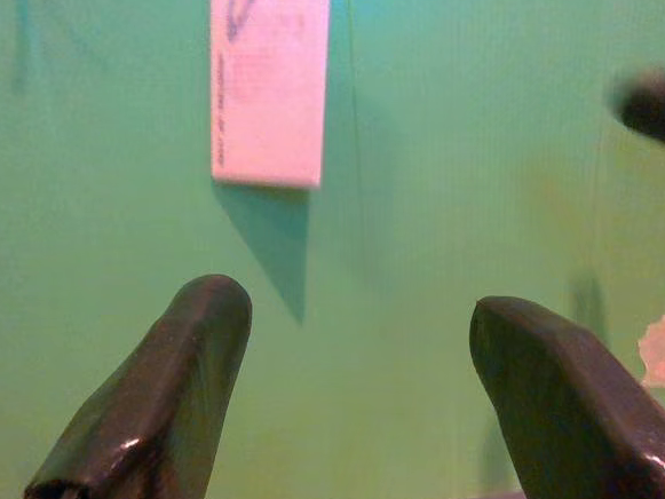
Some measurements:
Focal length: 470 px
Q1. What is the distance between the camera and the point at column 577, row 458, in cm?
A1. The depth is 6.5 centimeters.

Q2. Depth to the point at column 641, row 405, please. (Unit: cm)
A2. Close to 6.0 centimeters.

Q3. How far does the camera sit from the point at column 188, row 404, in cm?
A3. About 6.4 centimeters.

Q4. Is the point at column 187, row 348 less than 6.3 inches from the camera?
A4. Yep.

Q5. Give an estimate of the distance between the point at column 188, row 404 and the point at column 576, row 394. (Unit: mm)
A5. About 55 millimeters.

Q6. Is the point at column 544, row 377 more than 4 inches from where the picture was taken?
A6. Nope.

